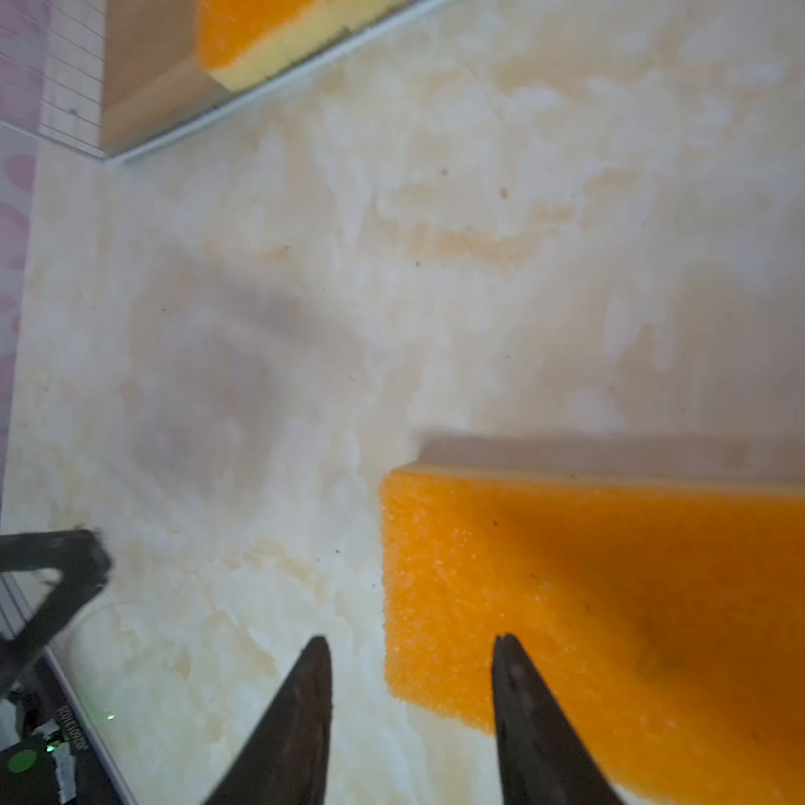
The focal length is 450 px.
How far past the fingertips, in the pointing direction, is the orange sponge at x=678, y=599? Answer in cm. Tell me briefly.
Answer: About 1.3 cm along the axis.
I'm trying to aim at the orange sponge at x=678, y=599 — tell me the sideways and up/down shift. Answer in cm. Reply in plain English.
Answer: Needs 6.5 cm right and 0.1 cm up to point at the orange sponge at x=678, y=599.
